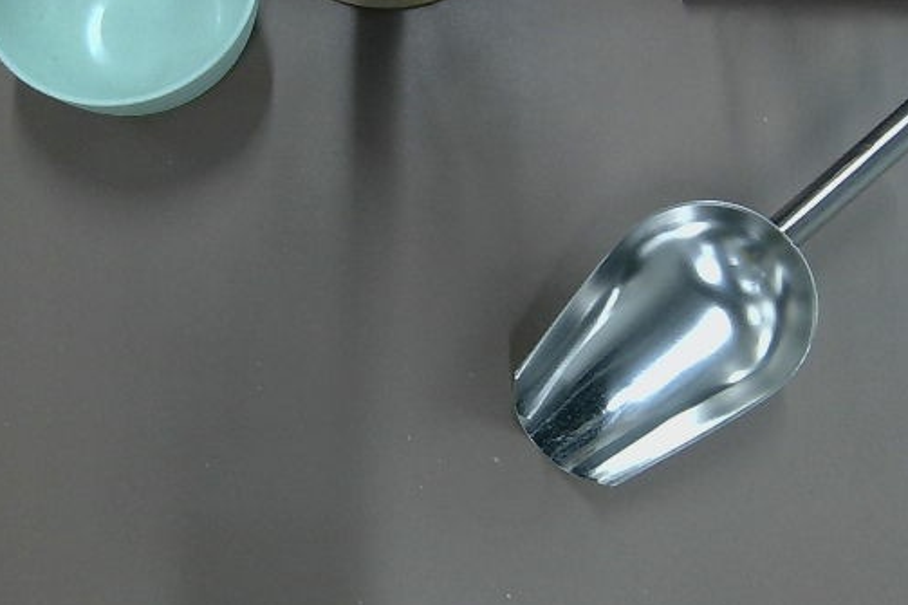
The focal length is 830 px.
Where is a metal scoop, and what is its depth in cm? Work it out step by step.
Location: (688, 327)
Endpoints: (696, 202), (794, 370)
Span in pixels = √((794 − 696)² + (370 − 202)²) = 194 px
Physical span ≈ 8.9 cm
Distance = focal length × physical span / span in pixels = 830 × 8.9 / 194 = 38.1 cm
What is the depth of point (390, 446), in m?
0.410
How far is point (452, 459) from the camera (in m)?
0.409
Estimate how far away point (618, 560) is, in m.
0.401
